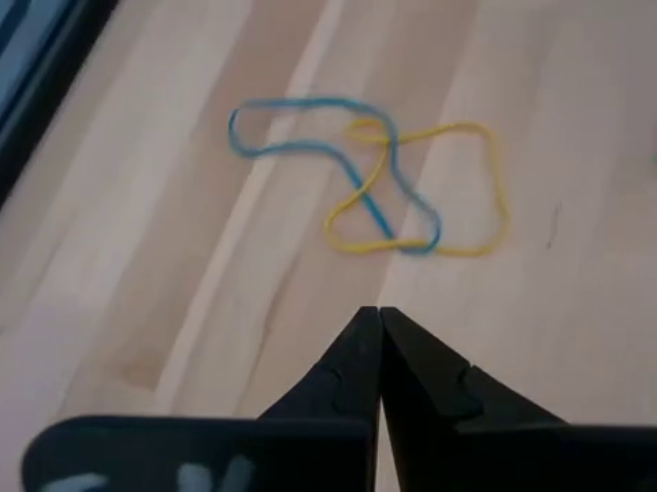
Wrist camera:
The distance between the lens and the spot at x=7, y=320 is 25.0 cm.
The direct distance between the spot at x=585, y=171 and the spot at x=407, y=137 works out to 9.6 cm.
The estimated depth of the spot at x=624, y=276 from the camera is 21.9 cm.
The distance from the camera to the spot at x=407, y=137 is 25.5 cm.
